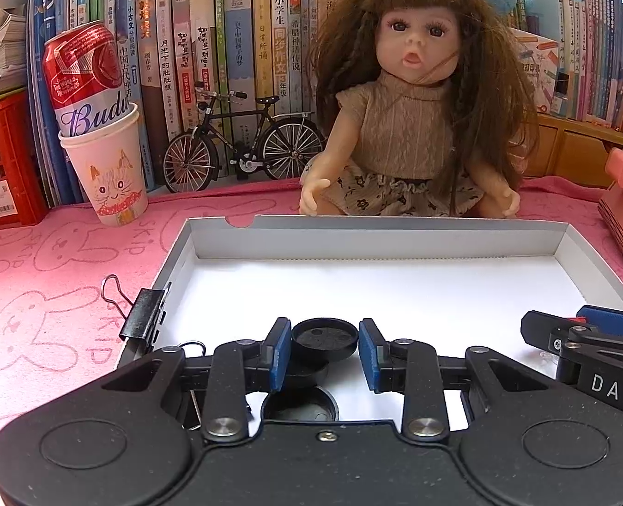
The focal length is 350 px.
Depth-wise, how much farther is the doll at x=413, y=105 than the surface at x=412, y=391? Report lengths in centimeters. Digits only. 17.2
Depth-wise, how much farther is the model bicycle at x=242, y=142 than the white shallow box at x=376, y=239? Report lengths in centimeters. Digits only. 10.1
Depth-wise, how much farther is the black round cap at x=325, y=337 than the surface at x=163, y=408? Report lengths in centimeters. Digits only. 10.0
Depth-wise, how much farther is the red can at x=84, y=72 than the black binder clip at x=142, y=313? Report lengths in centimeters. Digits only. 4.2
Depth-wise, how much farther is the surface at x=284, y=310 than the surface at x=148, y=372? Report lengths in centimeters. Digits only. 12.1
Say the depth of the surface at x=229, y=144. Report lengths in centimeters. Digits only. 32.8
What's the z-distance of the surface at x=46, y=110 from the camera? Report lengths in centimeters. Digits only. 25.8
